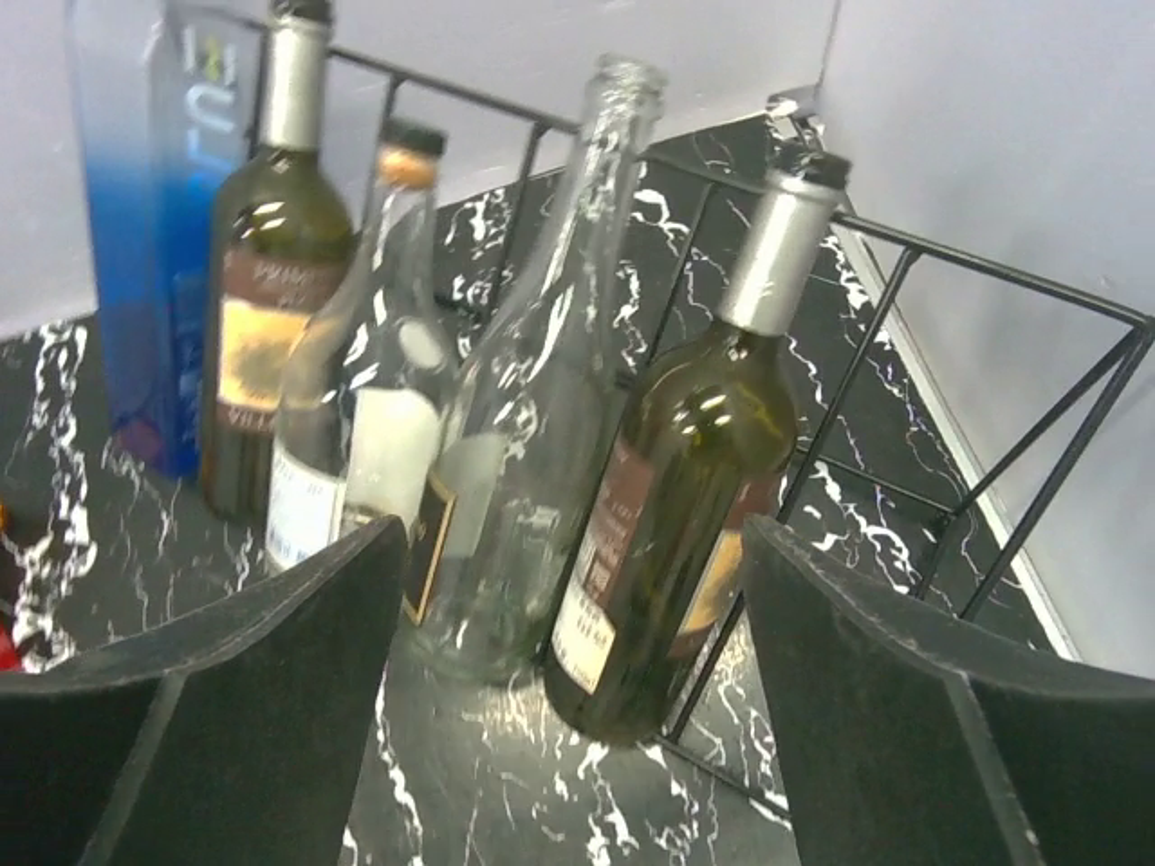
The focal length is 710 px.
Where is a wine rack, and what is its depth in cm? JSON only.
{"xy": [1125, 356], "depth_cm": 25.0}
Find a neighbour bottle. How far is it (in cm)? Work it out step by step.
Position in the image: (367, 386)
Edges: (301, 336), (454, 371)
Size in the image = √((454 - 301)² + (371 - 336)²) = 157 px
Real size ≈ 7.7 cm
Depth = focal length × real size / size in the image = 710 × 7.7 / 157 = 34.8 cm
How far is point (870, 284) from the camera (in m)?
0.498
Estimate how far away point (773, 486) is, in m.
0.295
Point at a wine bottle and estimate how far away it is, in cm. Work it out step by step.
Position in the image: (708, 433)
Edges: (623, 416), (783, 471)
Size in the image = √((783 - 623)² + (471 - 416)²) = 169 px
Real size ≈ 7.1 cm
Depth = focal length × real size / size in the image = 710 × 7.1 / 169 = 29.8 cm
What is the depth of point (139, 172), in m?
0.367
